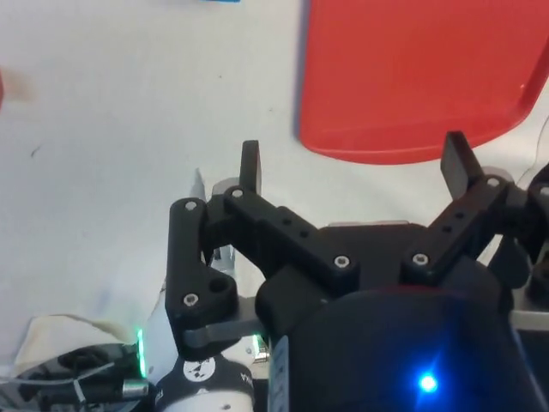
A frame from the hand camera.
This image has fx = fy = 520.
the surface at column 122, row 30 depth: 42.5 cm
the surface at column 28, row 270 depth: 62.5 cm
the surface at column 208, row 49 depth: 45.2 cm
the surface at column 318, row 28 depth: 45.2 cm
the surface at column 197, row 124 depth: 51.0 cm
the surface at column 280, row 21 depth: 44.5 cm
